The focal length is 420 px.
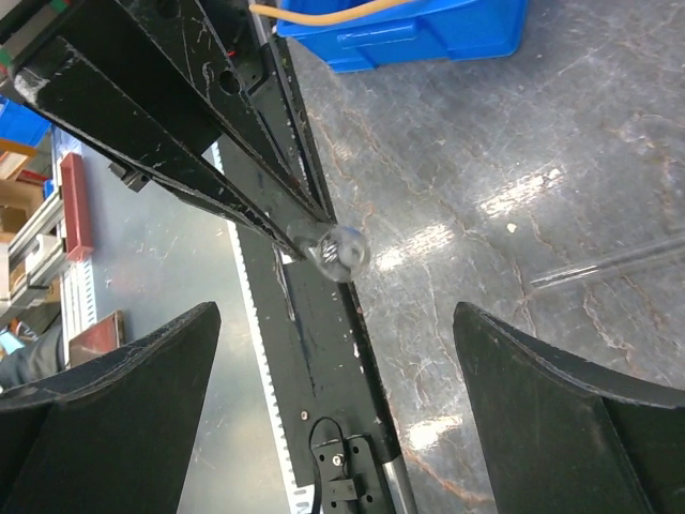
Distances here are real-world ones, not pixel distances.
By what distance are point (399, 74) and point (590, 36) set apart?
15.8cm

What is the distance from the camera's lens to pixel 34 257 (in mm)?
816

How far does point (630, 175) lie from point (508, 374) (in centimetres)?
25.3

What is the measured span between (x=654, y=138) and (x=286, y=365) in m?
0.362

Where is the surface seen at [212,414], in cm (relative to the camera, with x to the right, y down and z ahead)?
(-15.1, 18.5, 49.2)

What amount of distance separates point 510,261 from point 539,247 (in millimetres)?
24

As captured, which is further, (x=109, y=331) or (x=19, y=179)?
(x=19, y=179)

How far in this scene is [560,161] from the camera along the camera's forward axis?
1.009 feet

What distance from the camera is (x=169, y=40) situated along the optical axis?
0.138m

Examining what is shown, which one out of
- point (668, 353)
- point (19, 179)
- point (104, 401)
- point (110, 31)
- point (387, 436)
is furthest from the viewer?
point (19, 179)

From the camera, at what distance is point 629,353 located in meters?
0.271

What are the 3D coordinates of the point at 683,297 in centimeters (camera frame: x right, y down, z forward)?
(21.4, 2.4, 25.9)

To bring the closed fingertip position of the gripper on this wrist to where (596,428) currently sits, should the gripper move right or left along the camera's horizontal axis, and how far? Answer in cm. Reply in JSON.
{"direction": "right", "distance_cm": 4.3}

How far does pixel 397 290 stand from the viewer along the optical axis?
1.225 ft

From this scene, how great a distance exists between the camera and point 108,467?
0.259 feet

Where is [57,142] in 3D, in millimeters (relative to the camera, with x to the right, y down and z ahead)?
(-587, -238, 857)

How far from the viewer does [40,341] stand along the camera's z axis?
91.2 cm

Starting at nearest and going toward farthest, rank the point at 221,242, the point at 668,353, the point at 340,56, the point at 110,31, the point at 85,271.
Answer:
the point at 110,31
the point at 668,353
the point at 340,56
the point at 221,242
the point at 85,271

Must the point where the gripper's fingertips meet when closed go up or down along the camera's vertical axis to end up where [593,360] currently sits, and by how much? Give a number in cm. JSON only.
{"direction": "down", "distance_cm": 4.9}

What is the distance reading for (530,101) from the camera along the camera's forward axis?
325 millimetres

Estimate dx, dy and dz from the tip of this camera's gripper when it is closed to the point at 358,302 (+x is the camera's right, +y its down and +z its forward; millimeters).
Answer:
(19, 22, 255)

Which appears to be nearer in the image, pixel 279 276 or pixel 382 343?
pixel 382 343

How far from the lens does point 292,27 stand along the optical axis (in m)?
0.365

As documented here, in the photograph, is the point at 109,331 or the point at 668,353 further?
the point at 109,331

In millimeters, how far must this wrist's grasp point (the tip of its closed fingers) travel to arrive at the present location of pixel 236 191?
70

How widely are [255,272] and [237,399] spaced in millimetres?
145

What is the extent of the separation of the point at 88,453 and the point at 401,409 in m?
0.316
